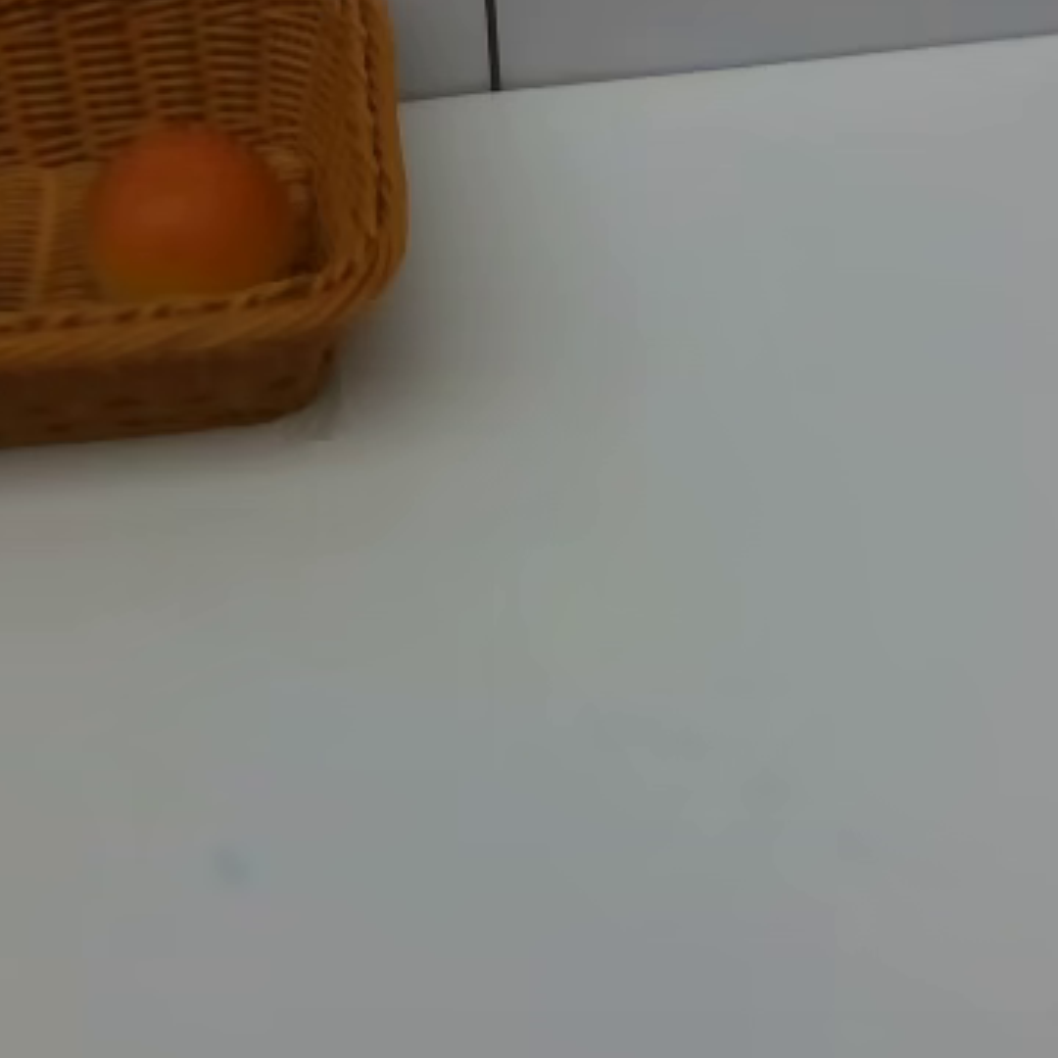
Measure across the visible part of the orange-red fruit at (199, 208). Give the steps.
Actual span ~ 6.3 cm
Edges: (90, 218), (289, 201)
Span in pixels = sqrt((289 - 90)**2 + (218 - 201)**2) = 200 px
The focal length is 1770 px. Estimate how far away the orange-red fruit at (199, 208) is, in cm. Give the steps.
Depth = focal length * actual span / span in pixels = 1770 * 6.3 / 200 = 55.8 cm
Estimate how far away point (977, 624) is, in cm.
47.9
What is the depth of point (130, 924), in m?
0.43
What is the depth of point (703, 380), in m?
0.56
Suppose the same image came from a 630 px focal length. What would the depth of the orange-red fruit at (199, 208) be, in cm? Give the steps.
Depth = focal length * actual span / span in pixels = 630 * 6.3 / 200 = 19.8 cm
